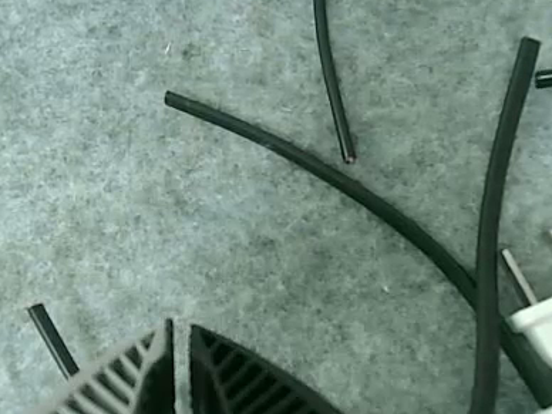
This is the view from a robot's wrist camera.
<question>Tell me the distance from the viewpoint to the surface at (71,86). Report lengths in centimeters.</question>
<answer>Roughly 17.7 cm</answer>
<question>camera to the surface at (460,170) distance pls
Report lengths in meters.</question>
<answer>Roughly 0.161 m</answer>
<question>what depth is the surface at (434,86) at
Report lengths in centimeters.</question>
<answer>Roughly 16.6 cm</answer>
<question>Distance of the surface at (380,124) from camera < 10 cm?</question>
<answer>No</answer>
